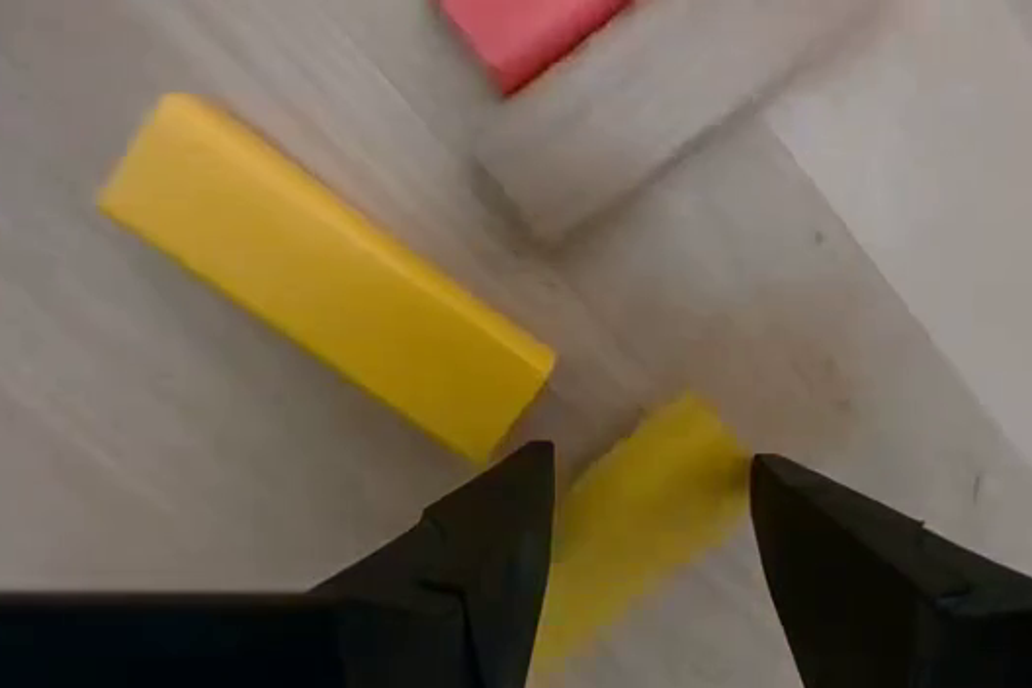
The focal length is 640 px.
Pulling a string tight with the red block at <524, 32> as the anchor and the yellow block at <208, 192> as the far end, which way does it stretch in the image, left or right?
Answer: left
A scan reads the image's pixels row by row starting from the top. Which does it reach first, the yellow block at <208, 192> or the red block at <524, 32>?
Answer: the red block
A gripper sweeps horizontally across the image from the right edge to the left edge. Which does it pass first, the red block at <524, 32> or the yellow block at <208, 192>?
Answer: the red block
